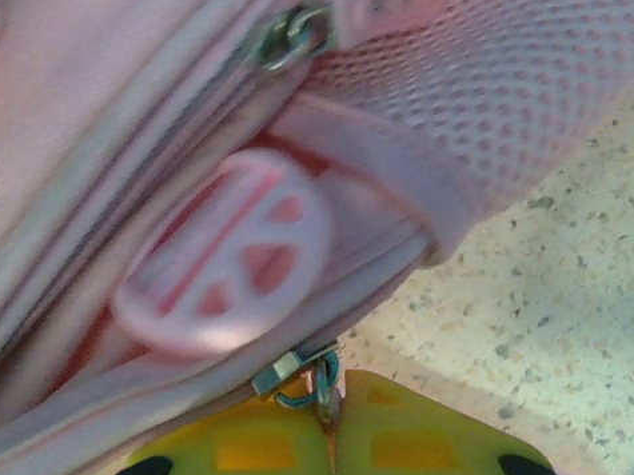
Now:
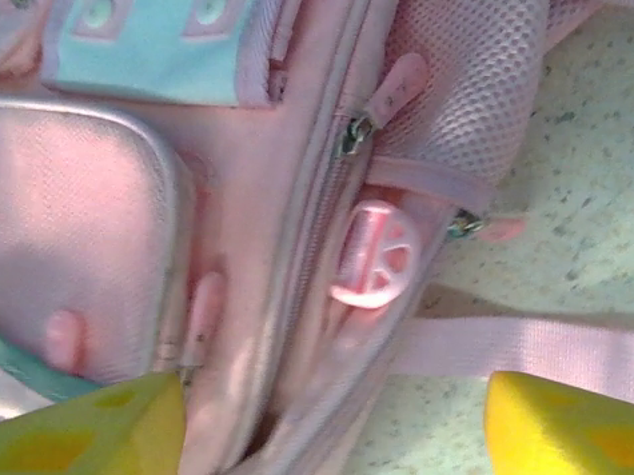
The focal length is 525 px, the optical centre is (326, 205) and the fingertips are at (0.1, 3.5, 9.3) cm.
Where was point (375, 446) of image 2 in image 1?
out of view
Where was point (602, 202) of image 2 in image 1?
[563, 325]
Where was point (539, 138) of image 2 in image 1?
[506, 220]
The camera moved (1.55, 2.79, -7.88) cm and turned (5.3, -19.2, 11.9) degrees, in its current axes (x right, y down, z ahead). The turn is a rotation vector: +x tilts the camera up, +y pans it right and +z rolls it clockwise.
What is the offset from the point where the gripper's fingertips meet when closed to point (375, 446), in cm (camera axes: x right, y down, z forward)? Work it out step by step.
Same point in image 1: out of view, so can't triangulate
Depth: about 21.5 cm
Right of the camera = (x - centre x) * depth / focal length = (375 - 326) * 21.5 / 525 = 2.0 cm
Down from the camera = (y - centre y) * depth / focal length = (446 - 205) * 21.5 / 525 = 9.9 cm
From the fingertips = (right, down, depth) - fingertips = (2.0, 9.9, 21.5) - (0.1, 3.5, 9.3) = (1.9, 6.4, 12.2) cm
If I closed now, would that point be between the fingertips? no
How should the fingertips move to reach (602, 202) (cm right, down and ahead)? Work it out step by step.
Same point in image 1: (563, 325)
Lens distortion: small
With the camera's turn undone = (563, 325) rotated by (-5.3, 19.2, -11.9) degrees = (869, 328)
Parallax in x = 869 - 602 = 267 px
Pixels from centre = 869 - 326 = 543 px
Depth = (focal length * move right - pixels from centre * move ahead) / parallax = (525 * 1.55 - 543 * (-7.88)) / 267 = (813.75 - (-4278.84)) / 267 = 5092.59 / 267 = 19.1 cm
Right of the camera: about 10.2 cm
Down from the camera: about -0.1 cm
From the fingertips = (right, down, depth) - fingertips = (10.2, -0.1, 19.1) - (0.1, 3.5, 9.3) = (10.1, -3.6, 9.8) cm
If I closed now, would that point be between the fingertips? no
